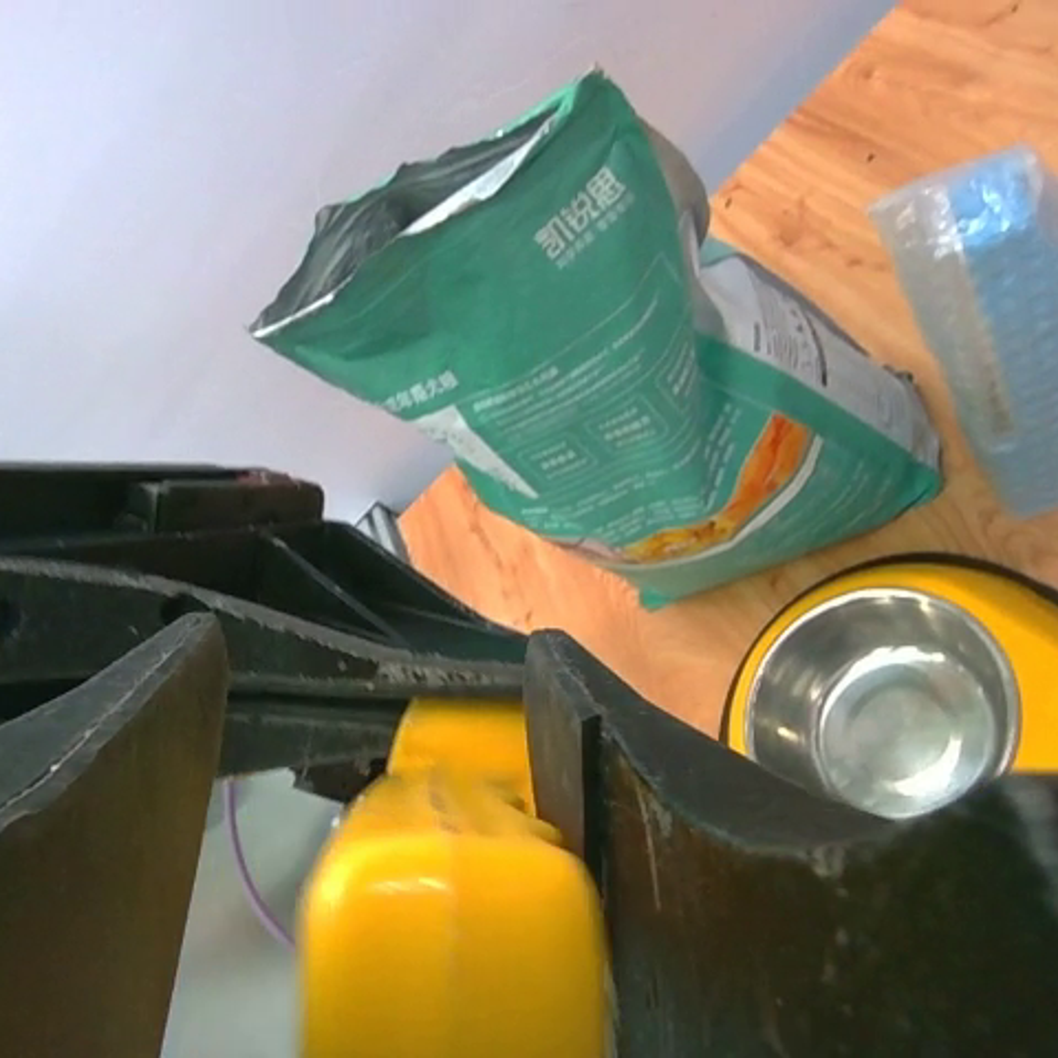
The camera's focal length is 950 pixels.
Query: How much is the width of the green bag, in cm? A rough figure will do.
Result: 17 cm
Query: Can you tell how far the green bag is from the camera, in cm? A rough figure will do.
Result: 43 cm
